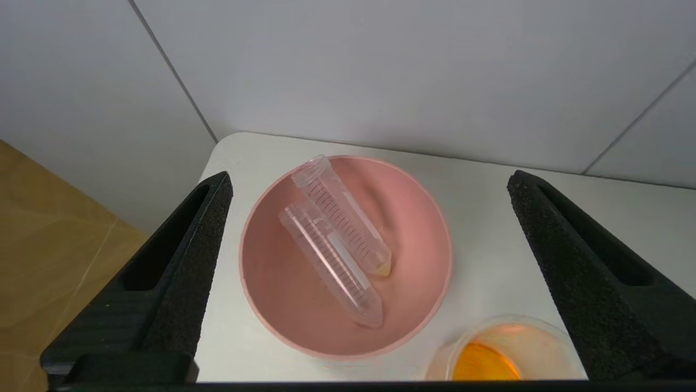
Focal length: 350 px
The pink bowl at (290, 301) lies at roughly 0.277 meters from the camera.
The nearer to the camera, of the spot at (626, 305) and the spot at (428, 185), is the spot at (626, 305).
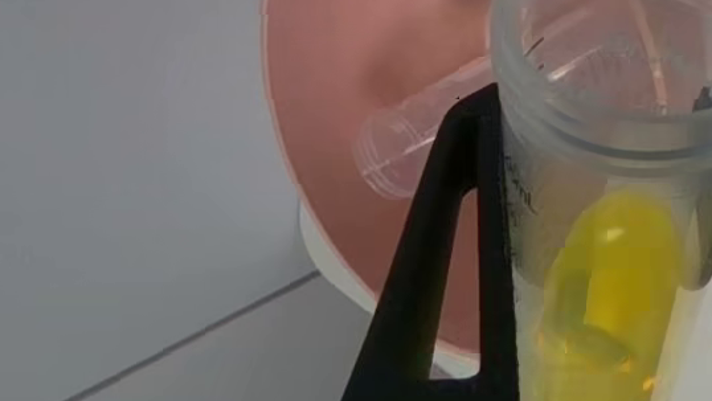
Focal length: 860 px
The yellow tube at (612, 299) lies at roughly 0.109 meters from the camera.
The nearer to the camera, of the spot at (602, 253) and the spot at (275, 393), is the spot at (602, 253).
